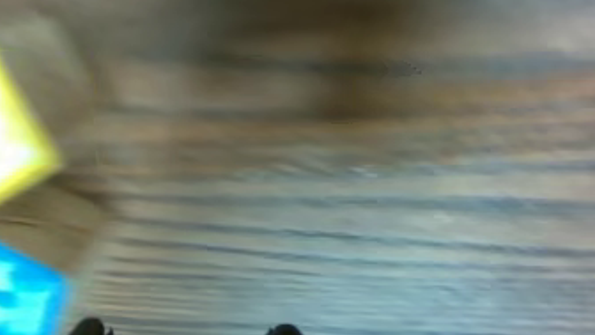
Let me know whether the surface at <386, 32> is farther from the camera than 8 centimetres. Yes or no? yes
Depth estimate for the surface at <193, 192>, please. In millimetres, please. approx. 139 millimetres
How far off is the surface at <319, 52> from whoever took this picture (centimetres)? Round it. approx. 12 centimetres
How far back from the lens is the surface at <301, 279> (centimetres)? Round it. approx. 14 centimetres
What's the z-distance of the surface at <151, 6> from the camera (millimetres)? approx. 123 millimetres
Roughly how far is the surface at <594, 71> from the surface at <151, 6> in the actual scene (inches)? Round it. approx. 4 inches
